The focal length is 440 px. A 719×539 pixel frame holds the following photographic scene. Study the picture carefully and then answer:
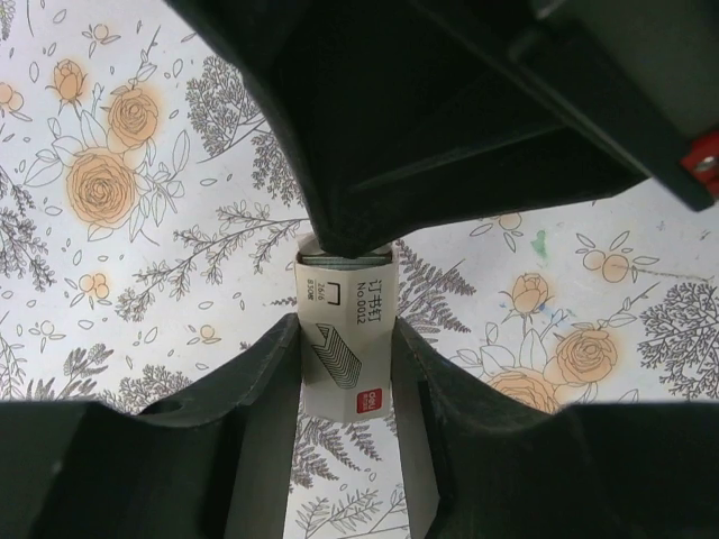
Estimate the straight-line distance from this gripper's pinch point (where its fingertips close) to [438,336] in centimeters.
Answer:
7.8

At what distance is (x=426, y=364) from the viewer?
9.8 cm

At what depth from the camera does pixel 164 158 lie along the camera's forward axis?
22.0cm

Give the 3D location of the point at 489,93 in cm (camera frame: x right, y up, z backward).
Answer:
(2.0, 2.6, -6.4)

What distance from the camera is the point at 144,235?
0.227 metres

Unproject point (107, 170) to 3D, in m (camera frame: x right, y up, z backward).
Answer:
(-0.125, 0.053, -0.225)

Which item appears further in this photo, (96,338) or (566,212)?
(96,338)

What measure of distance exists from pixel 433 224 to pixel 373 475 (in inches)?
6.64

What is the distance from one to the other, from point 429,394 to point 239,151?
0.559 ft

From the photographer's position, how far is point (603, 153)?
2.75 inches

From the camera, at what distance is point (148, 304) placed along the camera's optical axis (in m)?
0.231

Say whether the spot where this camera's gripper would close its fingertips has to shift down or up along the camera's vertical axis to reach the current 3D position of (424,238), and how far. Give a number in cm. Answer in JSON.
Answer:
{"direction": "up", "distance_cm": 3.4}

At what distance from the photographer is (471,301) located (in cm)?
20.8

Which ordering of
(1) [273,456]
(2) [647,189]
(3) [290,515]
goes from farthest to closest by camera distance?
1. (3) [290,515]
2. (2) [647,189]
3. (1) [273,456]

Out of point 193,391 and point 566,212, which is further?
point 566,212

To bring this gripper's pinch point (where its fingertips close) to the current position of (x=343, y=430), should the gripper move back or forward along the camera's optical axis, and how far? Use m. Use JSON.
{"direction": "forward", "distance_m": 0.076}

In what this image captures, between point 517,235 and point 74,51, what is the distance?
0.236 metres

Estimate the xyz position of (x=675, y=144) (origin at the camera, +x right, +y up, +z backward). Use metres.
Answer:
(0.036, 0.014, -0.048)

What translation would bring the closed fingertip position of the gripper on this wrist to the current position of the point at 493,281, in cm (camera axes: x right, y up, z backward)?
(6.8, 1.4, -5.7)

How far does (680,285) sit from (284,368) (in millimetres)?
187

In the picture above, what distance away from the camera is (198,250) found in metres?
0.224

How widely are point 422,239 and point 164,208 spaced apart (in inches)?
5.15

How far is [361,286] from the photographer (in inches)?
4.80

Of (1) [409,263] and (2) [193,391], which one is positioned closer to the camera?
(2) [193,391]

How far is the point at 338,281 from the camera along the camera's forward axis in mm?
121

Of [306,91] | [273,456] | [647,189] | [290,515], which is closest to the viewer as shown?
[306,91]

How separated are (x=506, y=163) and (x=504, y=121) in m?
0.022
